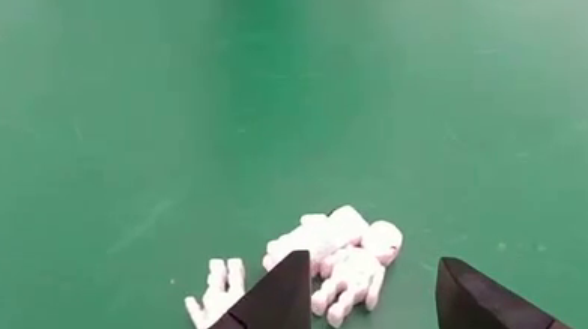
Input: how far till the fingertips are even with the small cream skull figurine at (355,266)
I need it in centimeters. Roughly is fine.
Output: 3
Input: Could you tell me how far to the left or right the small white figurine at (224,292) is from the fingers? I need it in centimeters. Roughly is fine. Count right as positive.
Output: -4
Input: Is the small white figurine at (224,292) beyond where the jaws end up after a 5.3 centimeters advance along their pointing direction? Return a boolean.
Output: false
